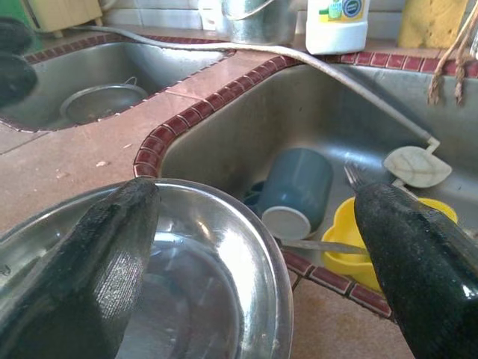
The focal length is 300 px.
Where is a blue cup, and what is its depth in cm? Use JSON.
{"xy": [294, 196], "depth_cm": 33.7}
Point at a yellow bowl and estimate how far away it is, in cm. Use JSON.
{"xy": [355, 265], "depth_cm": 27.5}
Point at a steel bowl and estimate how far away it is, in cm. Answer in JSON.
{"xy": [216, 297], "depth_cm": 14.1}
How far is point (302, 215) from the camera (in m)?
0.326
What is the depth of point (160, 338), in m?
0.135
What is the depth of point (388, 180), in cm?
42.2
